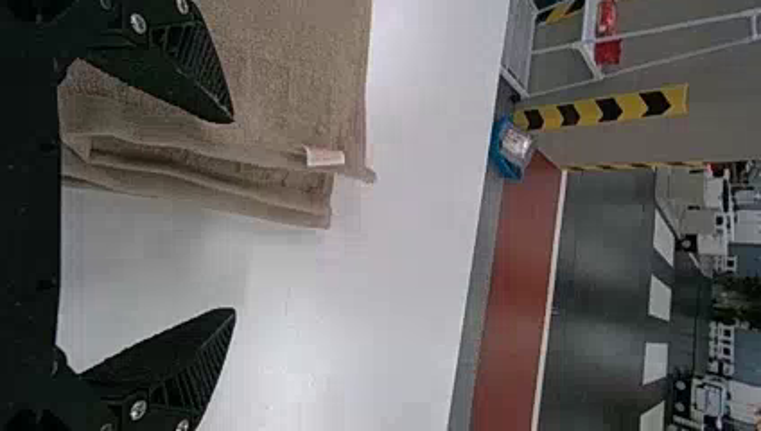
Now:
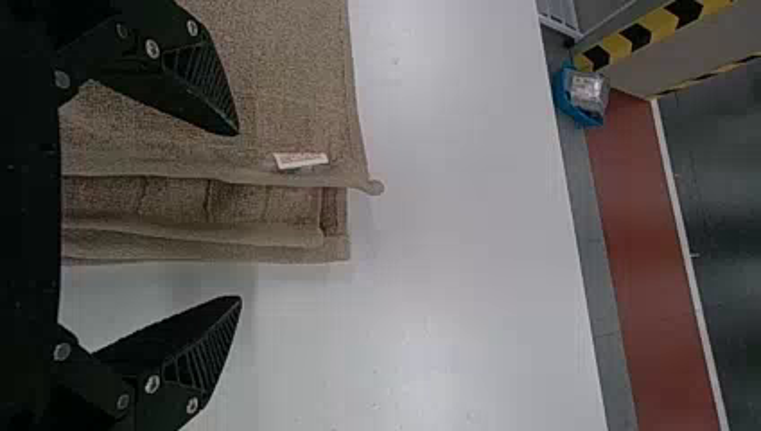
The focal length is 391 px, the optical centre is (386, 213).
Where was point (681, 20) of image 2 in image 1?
[604, 116]
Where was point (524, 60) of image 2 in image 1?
[475, 130]
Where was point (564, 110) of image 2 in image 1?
[494, 157]
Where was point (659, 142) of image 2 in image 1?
[558, 209]
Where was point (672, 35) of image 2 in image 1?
[595, 125]
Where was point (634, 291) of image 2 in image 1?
[499, 331]
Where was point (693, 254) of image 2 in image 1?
[554, 309]
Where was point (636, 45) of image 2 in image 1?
[565, 122]
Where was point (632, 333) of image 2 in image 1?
[487, 366]
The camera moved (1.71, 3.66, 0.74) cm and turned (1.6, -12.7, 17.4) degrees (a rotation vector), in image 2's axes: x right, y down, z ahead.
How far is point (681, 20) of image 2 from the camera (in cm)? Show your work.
In image 1: (604, 116)
Lens distortion: small
Corrected for the turn = (604, 116) rotated by (-1.6, 12.7, -17.4) degrees = (685, 29)
Parallax in y = 29 - 20 = 9 px, too small to triangulate
Estimated depth ≈ 167.7 cm
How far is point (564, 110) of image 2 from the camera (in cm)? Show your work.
In image 1: (494, 157)
Lens distortion: small
Corrected for the turn = (494, 157) rotated by (-1.6, 12.7, -17.4) degrees = (570, 118)
Parallax in y = 118 - 110 = 8 px, too small to triangulate
Estimated depth ≈ 190.1 cm
